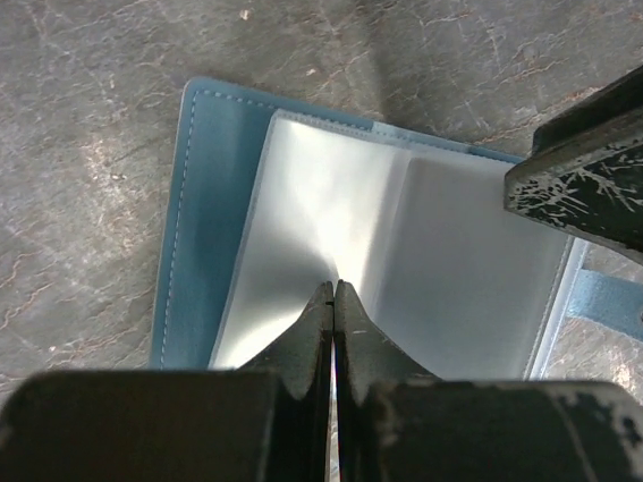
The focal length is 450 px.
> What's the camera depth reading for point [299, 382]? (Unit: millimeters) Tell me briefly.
The distance between the lens and point [299, 382] is 72 mm.
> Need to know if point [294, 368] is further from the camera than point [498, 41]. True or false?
False.
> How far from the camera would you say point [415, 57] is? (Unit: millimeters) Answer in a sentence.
The distance from the camera to point [415, 57] comes out to 151 mm.
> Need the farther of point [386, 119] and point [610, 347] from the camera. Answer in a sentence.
Checking point [386, 119] against point [610, 347], the farther from the camera turns out to be point [610, 347].
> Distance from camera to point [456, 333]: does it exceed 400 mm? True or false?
False.
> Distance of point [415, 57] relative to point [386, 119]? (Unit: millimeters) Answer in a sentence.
Measured in 3D, the distance from point [386, 119] to point [415, 57] is 23 mm.
